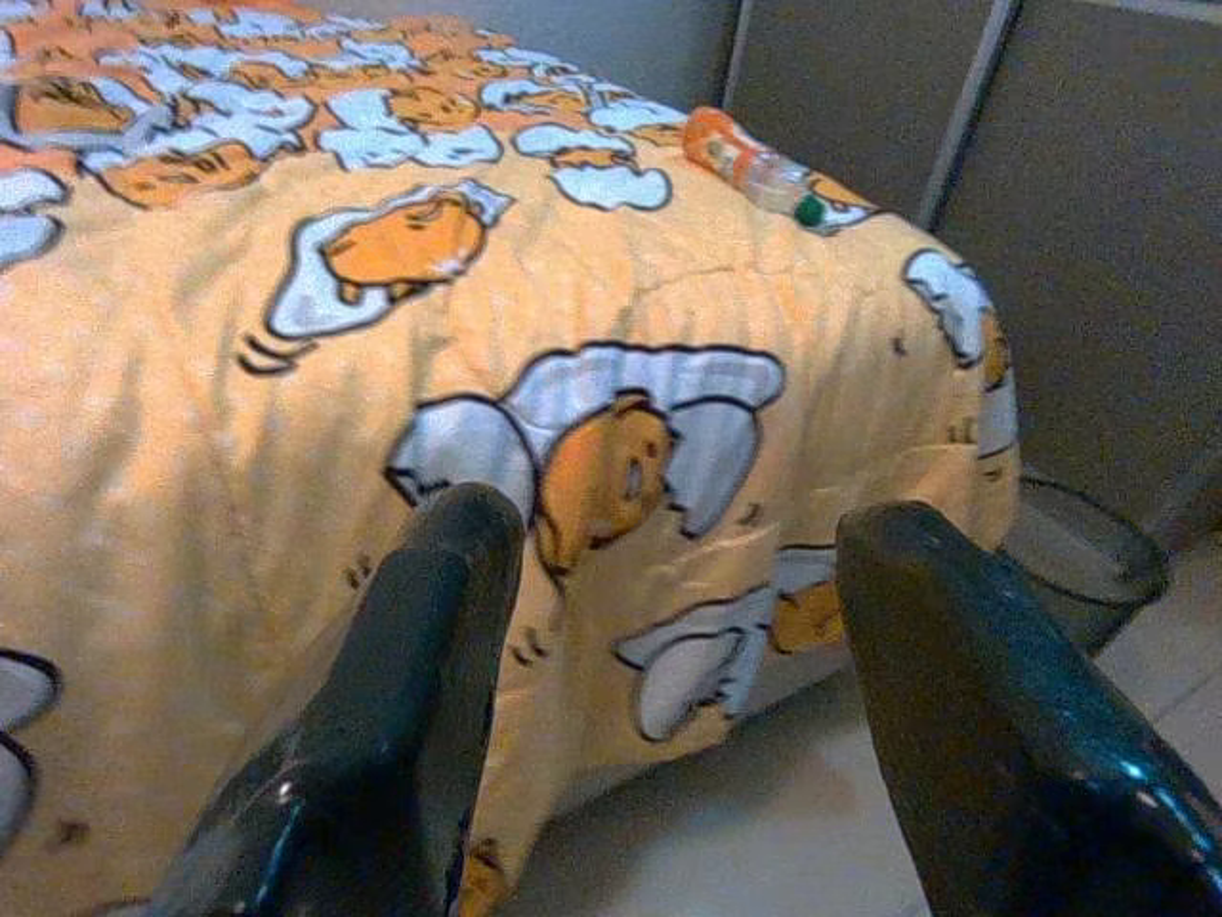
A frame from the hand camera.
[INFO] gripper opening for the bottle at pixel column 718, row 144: 2 inches
